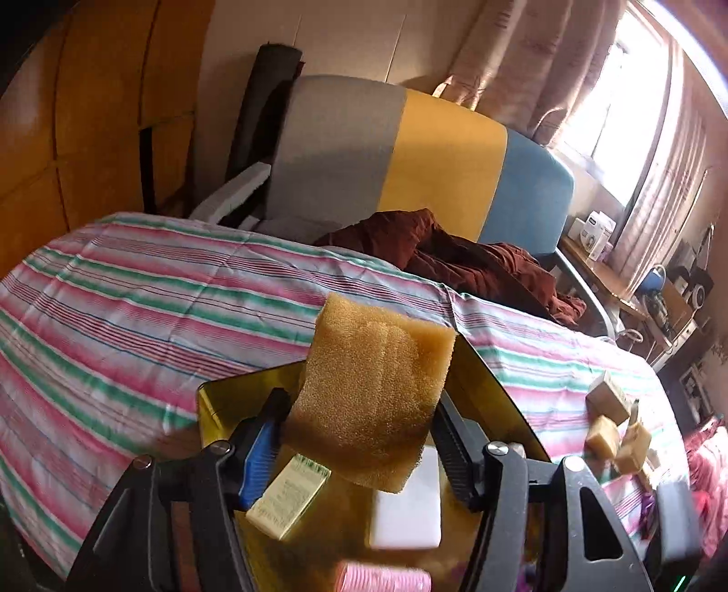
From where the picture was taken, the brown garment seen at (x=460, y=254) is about 57 cm away.
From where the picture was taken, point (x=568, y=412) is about 32 cm away.
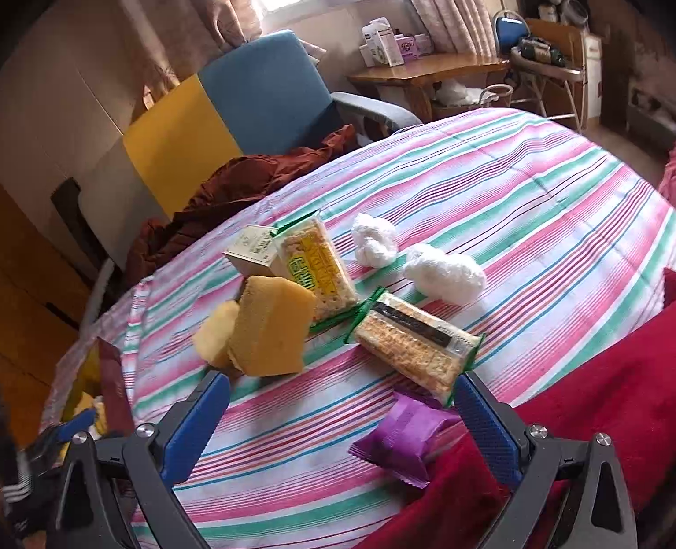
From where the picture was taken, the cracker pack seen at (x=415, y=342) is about 19 cm away.
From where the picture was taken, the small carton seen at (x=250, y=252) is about 29 cm away.
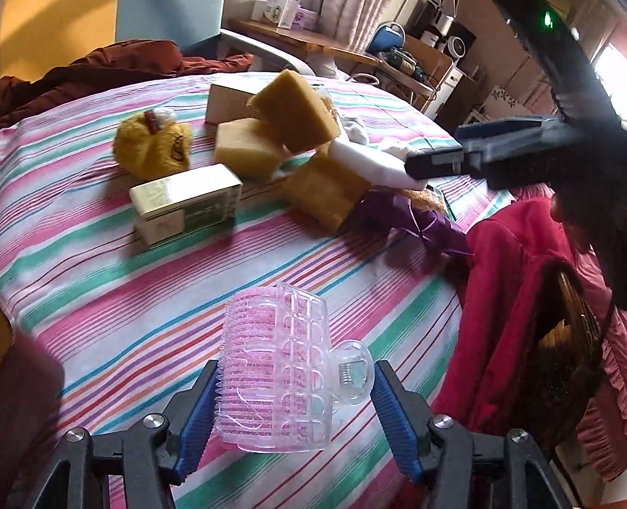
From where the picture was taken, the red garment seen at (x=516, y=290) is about 20 cm away.
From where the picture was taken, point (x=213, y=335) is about 14 cm away.
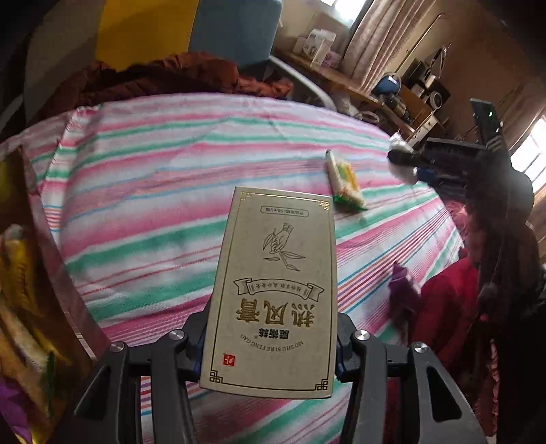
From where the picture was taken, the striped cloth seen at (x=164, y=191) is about 19 cm away.
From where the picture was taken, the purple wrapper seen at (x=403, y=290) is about 20 cm away.
